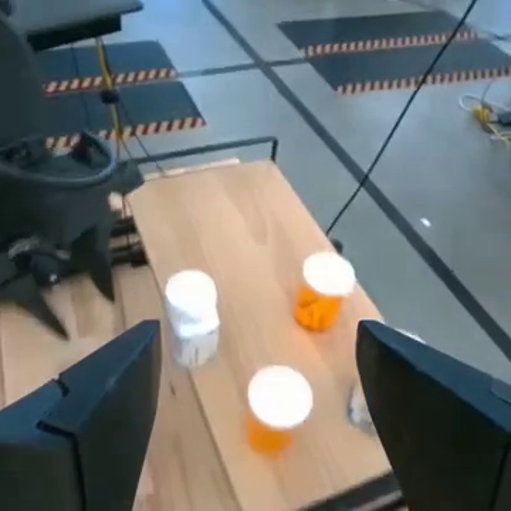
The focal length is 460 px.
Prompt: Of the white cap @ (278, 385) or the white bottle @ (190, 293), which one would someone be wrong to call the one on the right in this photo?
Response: The white bottle

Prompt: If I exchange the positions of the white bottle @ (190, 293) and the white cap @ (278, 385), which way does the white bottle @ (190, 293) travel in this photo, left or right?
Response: Right

